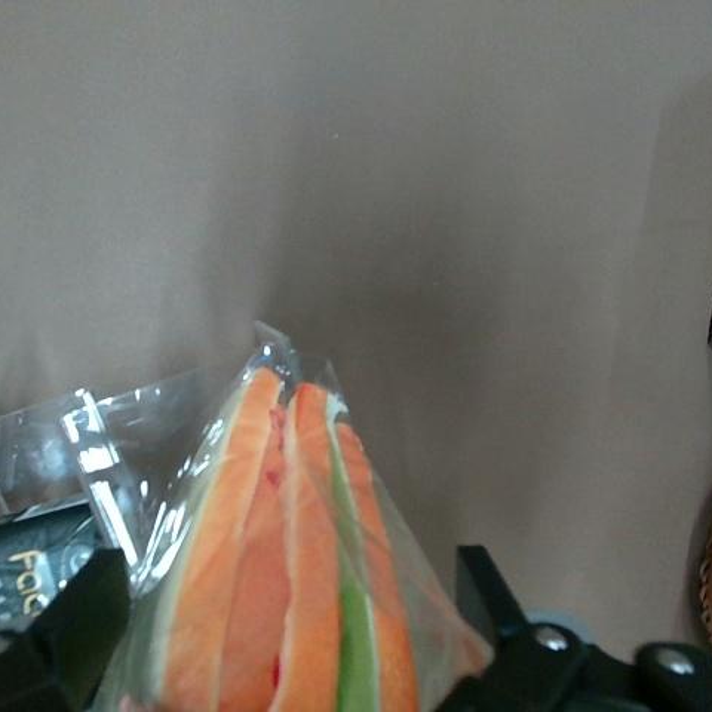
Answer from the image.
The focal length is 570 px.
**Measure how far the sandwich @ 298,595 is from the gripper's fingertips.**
1.9 cm

